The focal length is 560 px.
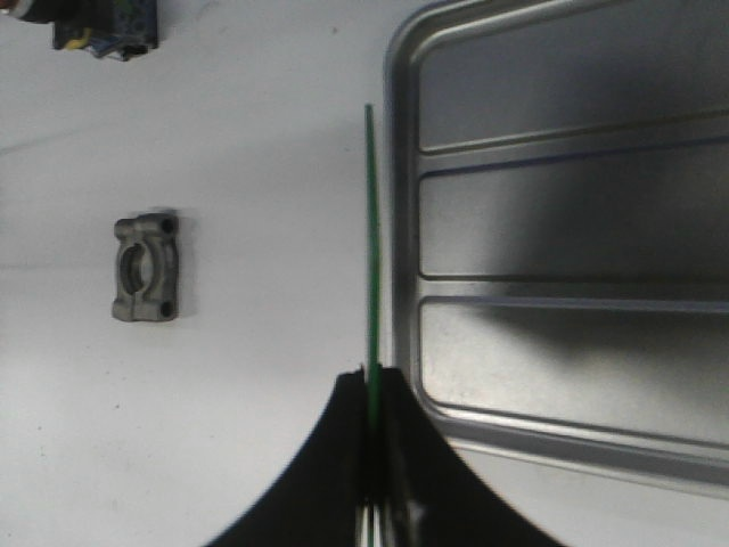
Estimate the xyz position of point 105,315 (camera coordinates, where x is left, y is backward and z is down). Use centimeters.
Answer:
(14.4, -31.9, 3.1)

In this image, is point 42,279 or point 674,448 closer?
point 674,448

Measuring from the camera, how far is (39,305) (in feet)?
1.180

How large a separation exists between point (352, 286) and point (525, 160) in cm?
8.2

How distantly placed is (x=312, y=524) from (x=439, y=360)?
13.5 centimetres

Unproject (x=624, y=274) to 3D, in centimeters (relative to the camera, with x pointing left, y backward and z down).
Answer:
(-7.5, -16.2, 0.4)

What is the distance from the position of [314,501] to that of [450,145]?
14.6 cm

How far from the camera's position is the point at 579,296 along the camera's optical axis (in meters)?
0.169

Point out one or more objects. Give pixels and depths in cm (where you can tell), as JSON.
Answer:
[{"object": "silver-grey ridged tray", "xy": [568, 227], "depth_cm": 17.0}, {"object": "thin green circuit board", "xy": [371, 227]}]

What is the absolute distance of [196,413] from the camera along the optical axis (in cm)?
27.4

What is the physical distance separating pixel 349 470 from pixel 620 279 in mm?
116

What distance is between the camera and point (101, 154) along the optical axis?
12.49 inches

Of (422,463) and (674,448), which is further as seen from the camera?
(674,448)

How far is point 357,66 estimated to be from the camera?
0.218m

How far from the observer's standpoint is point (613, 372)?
16.4 cm

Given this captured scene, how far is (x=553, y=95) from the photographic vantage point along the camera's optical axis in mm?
173

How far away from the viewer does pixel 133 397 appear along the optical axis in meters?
0.304
